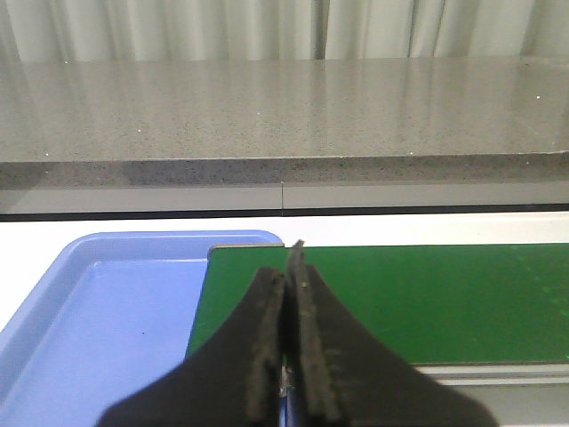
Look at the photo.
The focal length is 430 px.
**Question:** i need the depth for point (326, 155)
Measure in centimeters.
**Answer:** I'd say 59.4 cm.

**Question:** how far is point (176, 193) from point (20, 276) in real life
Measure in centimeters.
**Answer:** Around 21.2 cm, point to point.

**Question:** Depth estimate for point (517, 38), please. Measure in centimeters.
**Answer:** That's 111.9 cm.

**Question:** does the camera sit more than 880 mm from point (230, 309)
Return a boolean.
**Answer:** False

